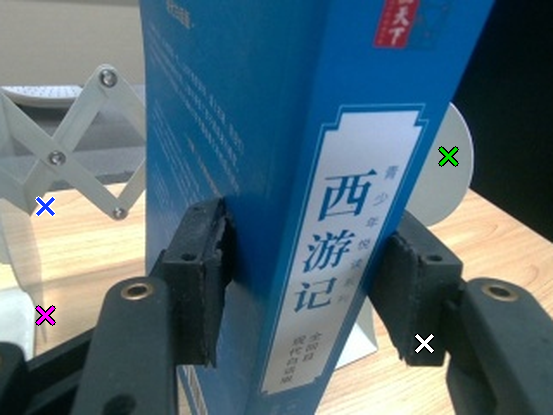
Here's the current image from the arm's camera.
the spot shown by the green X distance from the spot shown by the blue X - 13 in
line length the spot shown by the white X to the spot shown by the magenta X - 10 in
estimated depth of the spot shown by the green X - 8 in
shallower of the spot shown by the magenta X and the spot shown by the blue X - the spot shown by the magenta X
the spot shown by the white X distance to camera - 3 in
